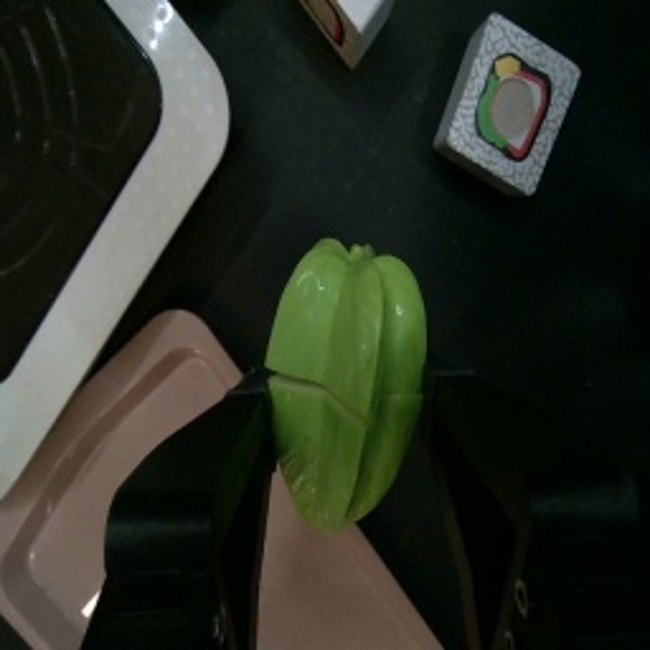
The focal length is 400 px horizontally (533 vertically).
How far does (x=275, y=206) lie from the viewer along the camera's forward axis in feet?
0.539

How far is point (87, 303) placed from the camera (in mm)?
146

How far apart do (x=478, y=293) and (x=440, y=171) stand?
0.135ft

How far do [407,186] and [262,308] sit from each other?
0.231 ft

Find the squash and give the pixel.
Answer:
(349, 377)

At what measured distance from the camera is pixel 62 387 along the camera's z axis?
150 mm

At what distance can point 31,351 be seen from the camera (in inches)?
5.85

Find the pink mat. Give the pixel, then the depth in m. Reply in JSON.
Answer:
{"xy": [123, 448], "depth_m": 0.168}

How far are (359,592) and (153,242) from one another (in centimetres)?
14.2

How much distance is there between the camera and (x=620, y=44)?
156 mm

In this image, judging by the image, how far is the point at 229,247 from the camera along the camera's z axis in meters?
0.166

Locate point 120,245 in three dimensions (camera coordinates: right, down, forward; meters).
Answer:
(-0.074, -0.022, 0.144)

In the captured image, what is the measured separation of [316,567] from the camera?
0.178m

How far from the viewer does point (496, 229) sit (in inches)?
6.47

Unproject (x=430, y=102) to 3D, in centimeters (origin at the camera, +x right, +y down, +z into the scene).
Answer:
(4.2, -6.7, 15.8)

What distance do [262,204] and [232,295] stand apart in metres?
0.031
